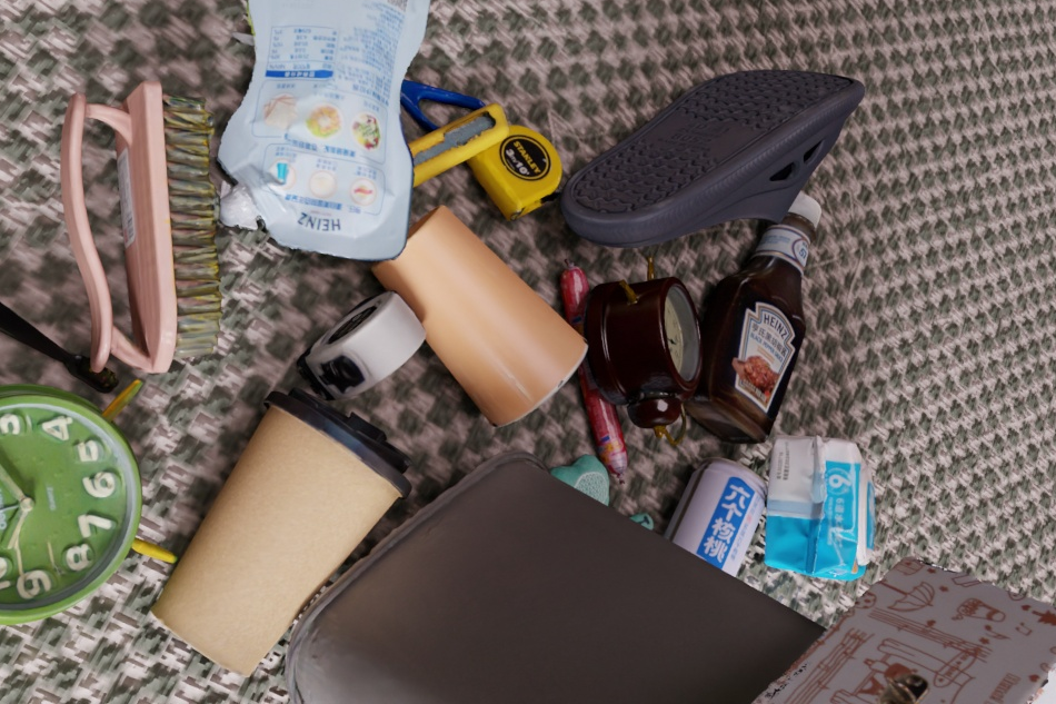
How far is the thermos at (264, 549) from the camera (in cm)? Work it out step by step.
Edges: (354, 414), (217, 664)
Real span across the line of sight: about 14.9 cm
Span in the image = sqrt((354 - 217)^2 + (664 - 414)^2) = 285 px
Focal length: about 1020 px
Depth = focal length * real span / span in the image = 1020 * 14.9 / 285 = 53.3 cm
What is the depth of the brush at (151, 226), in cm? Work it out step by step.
Edges: (139, 85), (161, 374)
Real span across the line of sight: about 14.9 cm
Span in the image = sqrt((161 - 139)^2 + (374 - 85)^2) = 290 px
Depth = focal length * real span / span in the image = 1020 * 14.9 / 290 = 52.4 cm
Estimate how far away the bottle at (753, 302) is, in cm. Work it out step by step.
Edges: (800, 192), (758, 443)
Real span across the line of sight: about 18.8 cm
Span in the image = sqrt((800 - 758)^2 + (443 - 192)^2) = 254 px
Depth = focal length * real span / span in the image = 1020 * 18.8 / 254 = 75.5 cm
